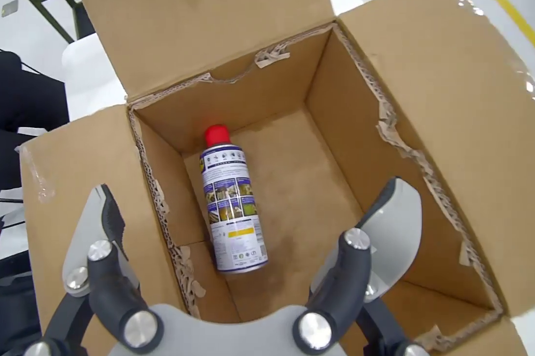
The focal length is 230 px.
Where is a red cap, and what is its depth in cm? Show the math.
Pixel: (217, 134)
Endpoints: (204, 137), (228, 132)
Size in pixels = sqrt((228 - 204)**2 + (137 - 132)**2) = 25 px
True size ~ 3.4 cm
Distance from the camera = focal length * true size / size in pixels = 230 * 3.4 / 25 = 31.3 cm
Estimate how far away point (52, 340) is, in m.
0.07
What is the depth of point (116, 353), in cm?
5.4
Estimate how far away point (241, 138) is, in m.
0.37
